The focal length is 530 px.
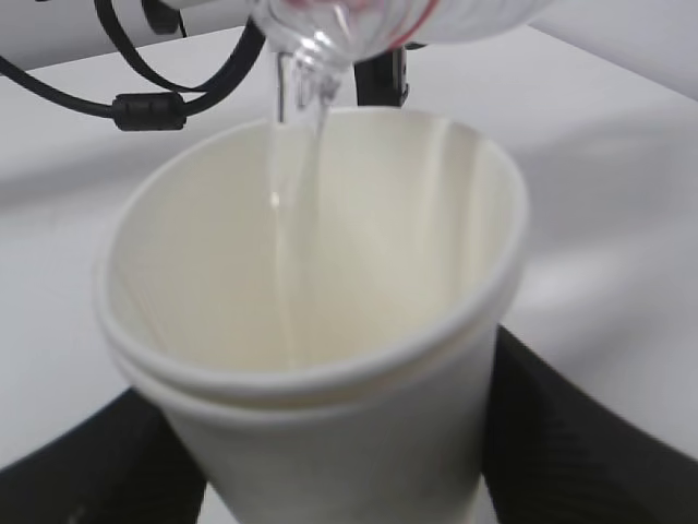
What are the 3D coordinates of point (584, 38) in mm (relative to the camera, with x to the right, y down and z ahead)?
(203, -177, 471)

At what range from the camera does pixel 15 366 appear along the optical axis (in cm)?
25.0

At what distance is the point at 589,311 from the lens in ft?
0.772

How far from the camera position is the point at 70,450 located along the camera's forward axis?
0.236ft

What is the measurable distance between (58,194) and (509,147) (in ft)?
1.011

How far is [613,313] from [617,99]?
0.212 m

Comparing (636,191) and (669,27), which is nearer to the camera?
(636,191)

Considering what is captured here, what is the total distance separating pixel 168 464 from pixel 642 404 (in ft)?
0.590

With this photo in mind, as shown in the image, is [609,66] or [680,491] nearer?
[680,491]

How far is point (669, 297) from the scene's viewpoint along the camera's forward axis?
236mm

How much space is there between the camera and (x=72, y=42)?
61.8 centimetres

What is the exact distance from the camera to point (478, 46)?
1.621 feet

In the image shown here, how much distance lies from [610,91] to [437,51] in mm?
164

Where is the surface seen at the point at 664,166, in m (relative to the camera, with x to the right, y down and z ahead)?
(0.182, -0.044, 0.314)

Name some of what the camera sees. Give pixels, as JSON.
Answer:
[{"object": "cup", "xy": [327, 326]}]

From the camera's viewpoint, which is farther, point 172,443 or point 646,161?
point 646,161

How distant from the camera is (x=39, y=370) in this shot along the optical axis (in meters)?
0.246

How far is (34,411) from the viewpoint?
228mm
